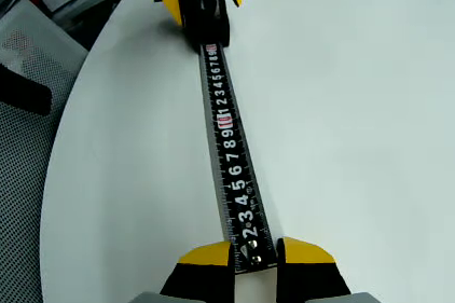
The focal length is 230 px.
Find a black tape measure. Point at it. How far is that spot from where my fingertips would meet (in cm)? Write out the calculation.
Where the fingertips would meet: at (264, 233), depth ≈ 12.5 cm
Black tape measure: at (244, 217), depth ≈ 12.6 cm
Forward = object depth - fingertip depth = 12.6 - 12.5 = 0.1 cm
Right of the fingertips ≈ -1.2 cm
Down from the fingertips ≈ -1.1 cm
Straight-line distance = sqrt(forward^2 + right^2 + down^2) = sqrt(0.1^2 + (-1.2)^2 + (-1.1)^2) = 1.6 cm
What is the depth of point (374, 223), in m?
0.128
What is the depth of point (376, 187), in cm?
14.2
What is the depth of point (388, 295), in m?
0.099
